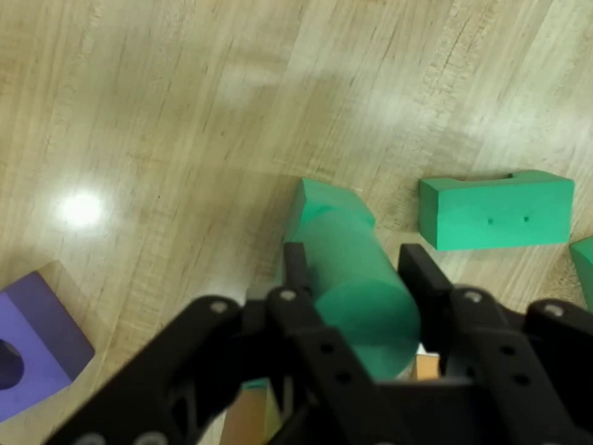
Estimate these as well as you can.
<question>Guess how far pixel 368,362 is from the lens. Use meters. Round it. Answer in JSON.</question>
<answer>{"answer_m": 0.14}</answer>
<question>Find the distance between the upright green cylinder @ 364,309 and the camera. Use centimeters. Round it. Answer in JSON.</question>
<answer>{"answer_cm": 14}</answer>
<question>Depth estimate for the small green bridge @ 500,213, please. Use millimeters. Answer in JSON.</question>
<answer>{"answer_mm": 266}</answer>
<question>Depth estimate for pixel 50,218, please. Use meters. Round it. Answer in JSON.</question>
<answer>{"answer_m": 0.31}</answer>
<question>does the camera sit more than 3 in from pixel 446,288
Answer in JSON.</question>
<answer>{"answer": true}</answer>
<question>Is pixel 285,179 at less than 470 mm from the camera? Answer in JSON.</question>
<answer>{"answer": true}</answer>
